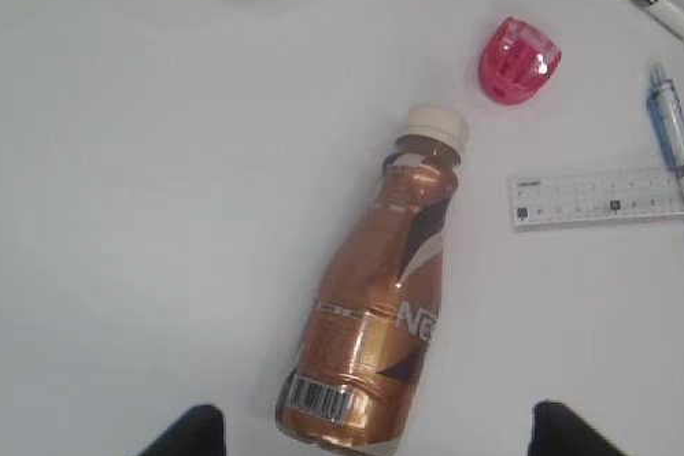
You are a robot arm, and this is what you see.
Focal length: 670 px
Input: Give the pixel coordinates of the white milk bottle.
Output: I don't see a white milk bottle.
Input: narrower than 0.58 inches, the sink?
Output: This photo doesn't show any sink.
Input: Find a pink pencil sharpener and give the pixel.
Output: (x=518, y=60)
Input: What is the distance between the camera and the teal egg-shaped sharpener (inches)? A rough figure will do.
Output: No teal egg-shaped sharpener in view, so I can't say.
